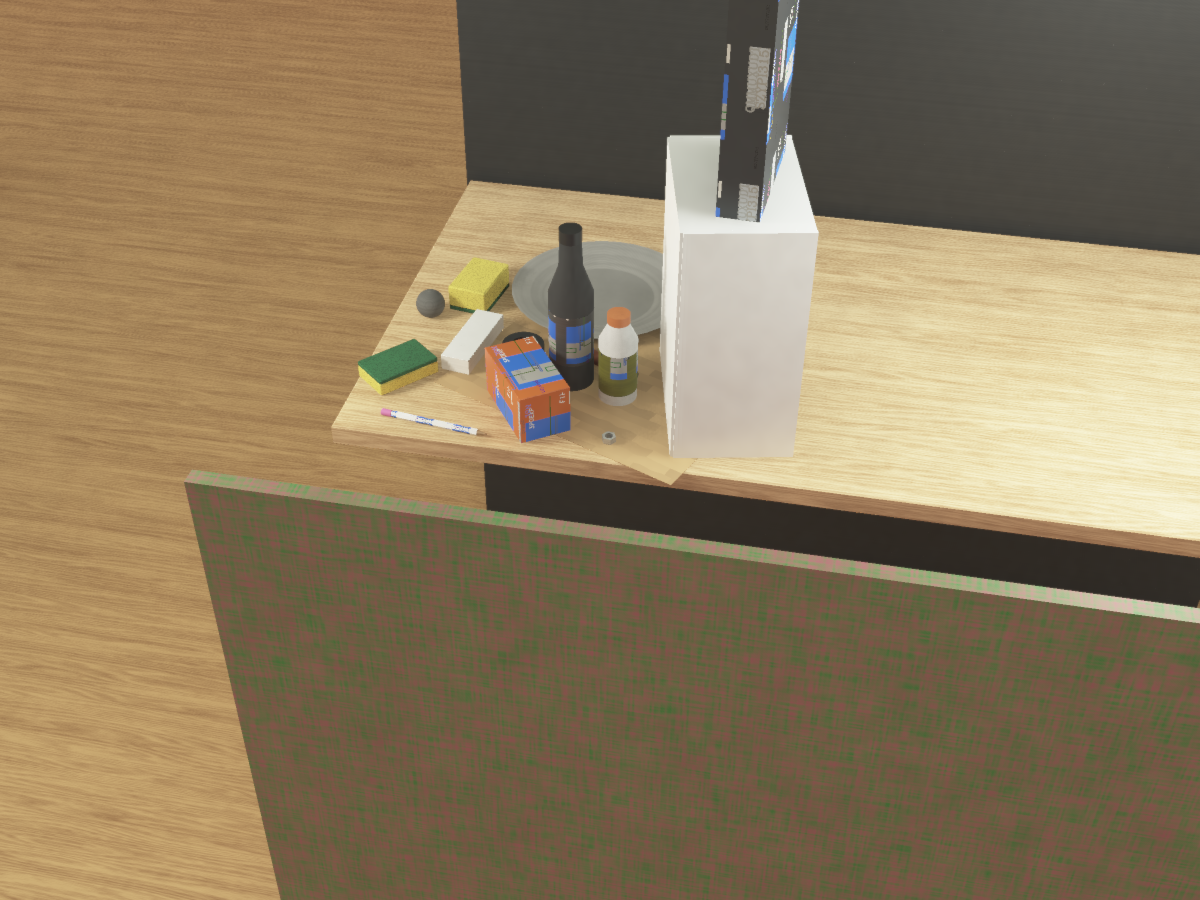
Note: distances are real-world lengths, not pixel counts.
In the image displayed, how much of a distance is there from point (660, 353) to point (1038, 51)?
711 millimetres

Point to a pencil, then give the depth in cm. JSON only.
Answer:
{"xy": [431, 422], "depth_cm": 185.2}

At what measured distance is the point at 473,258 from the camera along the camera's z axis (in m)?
2.107

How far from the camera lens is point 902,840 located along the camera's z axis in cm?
159.5

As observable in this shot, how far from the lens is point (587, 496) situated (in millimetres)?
2773

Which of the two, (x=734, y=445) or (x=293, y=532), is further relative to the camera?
(x=734, y=445)

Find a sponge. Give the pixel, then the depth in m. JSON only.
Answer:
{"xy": [479, 285], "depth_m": 2.050}

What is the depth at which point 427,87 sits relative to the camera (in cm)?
436.1

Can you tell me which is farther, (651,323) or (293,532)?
(651,323)

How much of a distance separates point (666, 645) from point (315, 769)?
517 millimetres

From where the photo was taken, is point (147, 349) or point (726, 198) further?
point (147, 349)

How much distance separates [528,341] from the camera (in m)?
1.885

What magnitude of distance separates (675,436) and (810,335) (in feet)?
1.129

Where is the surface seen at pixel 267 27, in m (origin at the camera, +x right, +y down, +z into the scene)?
(-1.090, -1.385, 4.711)

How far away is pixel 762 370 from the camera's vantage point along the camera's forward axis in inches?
67.93

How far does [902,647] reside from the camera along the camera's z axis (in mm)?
1413

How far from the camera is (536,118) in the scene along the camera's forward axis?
229.5 centimetres

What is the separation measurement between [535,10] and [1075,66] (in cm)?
80.0

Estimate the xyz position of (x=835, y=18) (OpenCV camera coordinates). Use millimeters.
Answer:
(344, -630, 2099)
